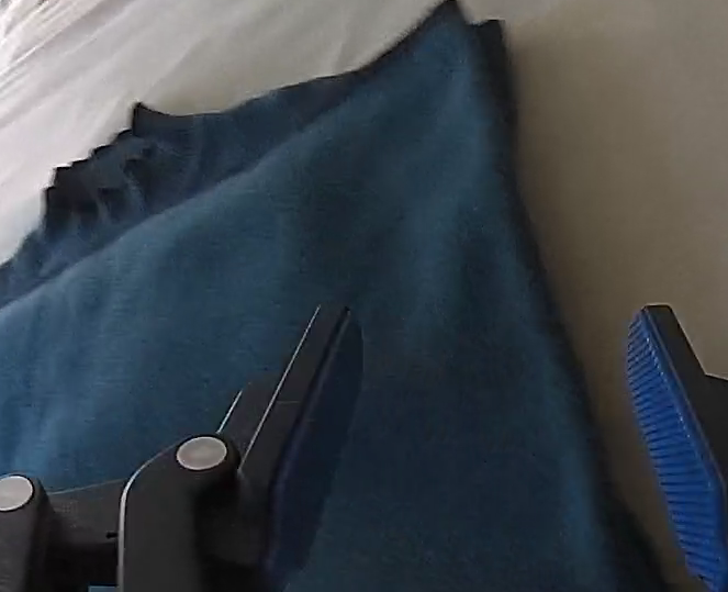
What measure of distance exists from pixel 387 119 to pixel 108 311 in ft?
0.54

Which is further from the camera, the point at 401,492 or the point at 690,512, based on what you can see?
the point at 401,492

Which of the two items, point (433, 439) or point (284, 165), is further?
point (284, 165)

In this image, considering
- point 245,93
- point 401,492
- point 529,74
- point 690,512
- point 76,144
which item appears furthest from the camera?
point 76,144

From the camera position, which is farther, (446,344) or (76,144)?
(76,144)

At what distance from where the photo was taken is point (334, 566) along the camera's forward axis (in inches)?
7.61

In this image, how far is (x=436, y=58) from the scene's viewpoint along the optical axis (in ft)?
0.88

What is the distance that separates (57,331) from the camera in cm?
33.9

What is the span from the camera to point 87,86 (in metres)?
0.53

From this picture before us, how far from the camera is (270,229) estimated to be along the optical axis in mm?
269

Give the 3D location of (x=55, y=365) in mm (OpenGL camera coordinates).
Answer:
(-160, -42, -327)

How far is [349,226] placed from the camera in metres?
0.25

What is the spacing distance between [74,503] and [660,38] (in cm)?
23.7

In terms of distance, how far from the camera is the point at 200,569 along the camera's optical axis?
66 mm

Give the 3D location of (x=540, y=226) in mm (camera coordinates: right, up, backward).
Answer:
(58, 22, -219)

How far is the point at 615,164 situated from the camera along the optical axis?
0.693ft

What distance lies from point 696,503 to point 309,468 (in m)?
0.05

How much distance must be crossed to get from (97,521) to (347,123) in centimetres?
22.6

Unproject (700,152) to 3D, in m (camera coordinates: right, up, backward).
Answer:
(0.107, 0.043, -0.194)

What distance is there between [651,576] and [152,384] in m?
0.20

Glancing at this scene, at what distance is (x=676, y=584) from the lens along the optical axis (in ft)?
0.48

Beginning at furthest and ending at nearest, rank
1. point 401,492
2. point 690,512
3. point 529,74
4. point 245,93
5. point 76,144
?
point 76,144 > point 245,93 > point 529,74 > point 401,492 > point 690,512
